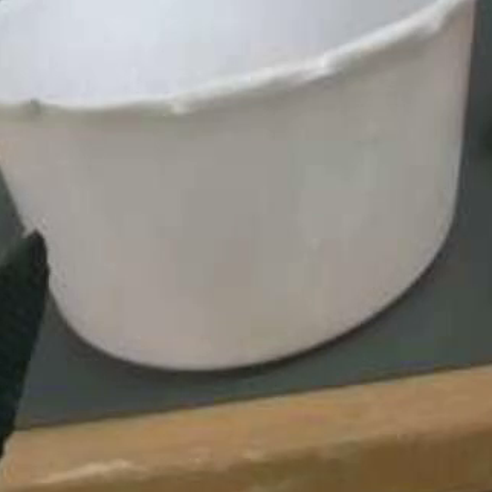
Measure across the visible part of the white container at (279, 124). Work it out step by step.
Real span ≈ 16.8 cm
Edges: (20, 211), (468, 62)
Apparent span = √((468 - 20)² + (211 - 62)²) = 472 px
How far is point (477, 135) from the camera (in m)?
0.366
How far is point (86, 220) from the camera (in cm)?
25.6
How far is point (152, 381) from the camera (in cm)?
27.6
